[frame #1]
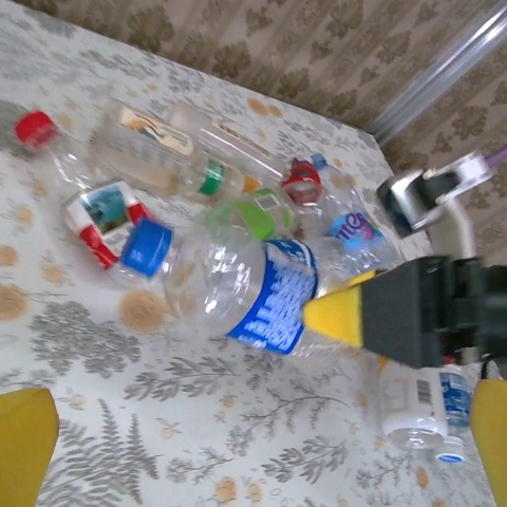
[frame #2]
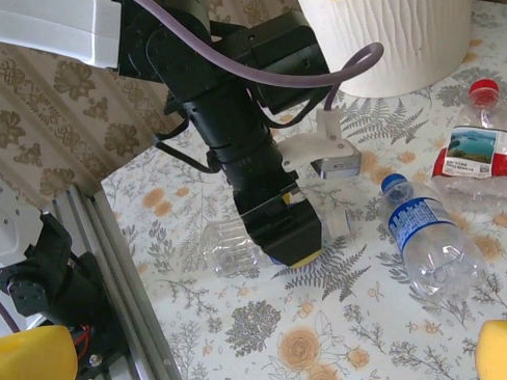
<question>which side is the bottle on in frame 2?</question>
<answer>right</answer>
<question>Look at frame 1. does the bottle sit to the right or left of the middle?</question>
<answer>left</answer>
